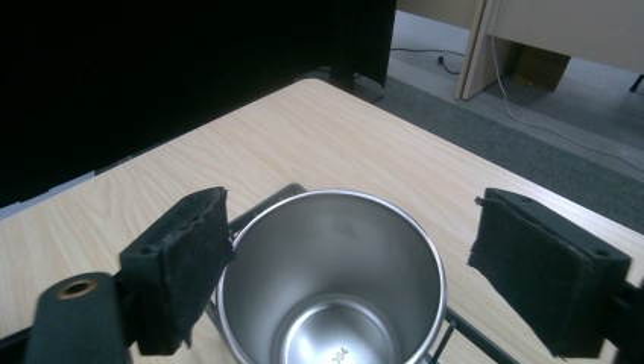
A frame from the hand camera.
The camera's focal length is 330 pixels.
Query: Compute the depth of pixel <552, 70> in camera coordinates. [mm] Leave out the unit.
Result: 1565
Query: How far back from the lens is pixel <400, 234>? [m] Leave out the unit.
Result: 0.152
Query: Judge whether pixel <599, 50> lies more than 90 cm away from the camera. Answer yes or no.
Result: yes
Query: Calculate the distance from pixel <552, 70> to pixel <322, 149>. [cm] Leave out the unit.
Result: 166.6
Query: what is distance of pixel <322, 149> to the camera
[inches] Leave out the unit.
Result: 16.4
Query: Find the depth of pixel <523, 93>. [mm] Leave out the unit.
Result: 1634
